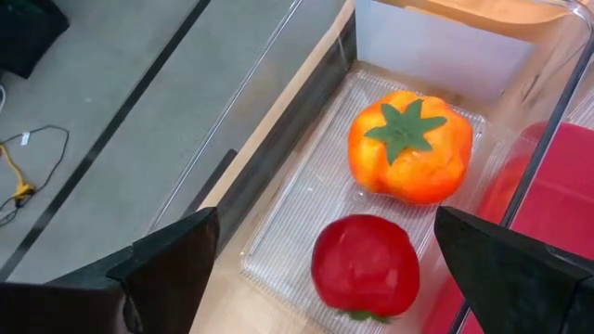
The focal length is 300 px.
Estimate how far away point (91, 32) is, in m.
1.764
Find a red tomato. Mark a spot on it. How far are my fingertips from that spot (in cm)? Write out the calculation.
Where the fingertips would meet: pixel (328, 223), depth ≈ 11.0 cm
Red tomato: pixel (365, 265), depth ≈ 16.9 cm
Ahead = object depth − fingertip depth = 16.9 − 11.0 = 5.9 cm
Right of the fingertips ≈ 2.7 cm
Down from the fingertips ≈ 3.5 cm
Straight-line distance = √(ahead² + right² + down²) = √(5.9² + 2.7² + 3.5²) = 7.4 cm
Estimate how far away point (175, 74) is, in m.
1.488
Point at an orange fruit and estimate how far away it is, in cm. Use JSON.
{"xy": [407, 147], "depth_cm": 18.1}
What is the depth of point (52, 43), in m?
1.820
